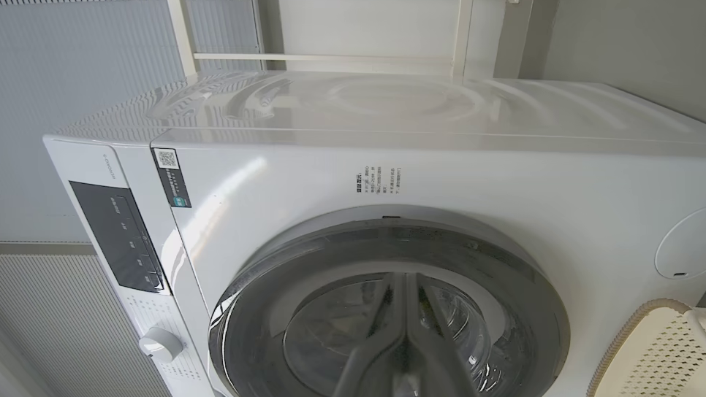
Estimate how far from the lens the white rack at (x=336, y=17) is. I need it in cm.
~94.7cm

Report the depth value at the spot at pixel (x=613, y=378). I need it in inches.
~16.9in

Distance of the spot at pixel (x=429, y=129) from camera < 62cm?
yes

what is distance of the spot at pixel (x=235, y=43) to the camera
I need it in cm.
~97.4cm

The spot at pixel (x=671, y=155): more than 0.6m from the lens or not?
no

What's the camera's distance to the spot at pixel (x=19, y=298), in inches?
~49.3in

